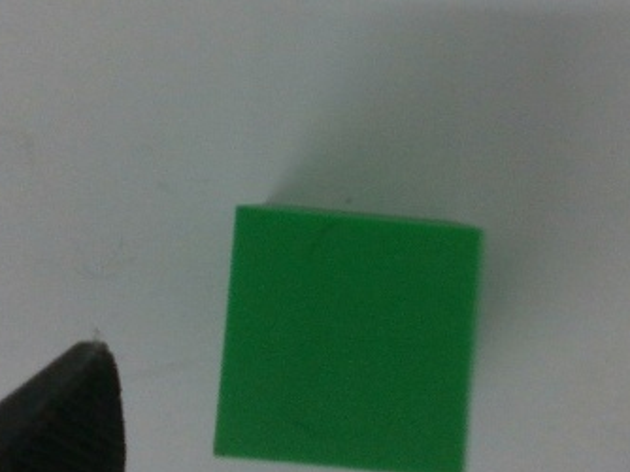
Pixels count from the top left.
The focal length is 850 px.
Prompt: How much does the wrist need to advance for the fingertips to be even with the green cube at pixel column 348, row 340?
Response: 44 mm.

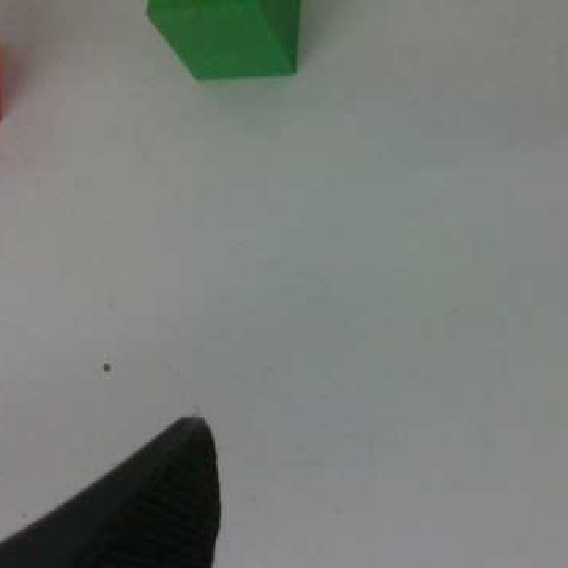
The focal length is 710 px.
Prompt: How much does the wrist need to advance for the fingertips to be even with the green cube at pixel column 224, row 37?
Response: 238 mm.

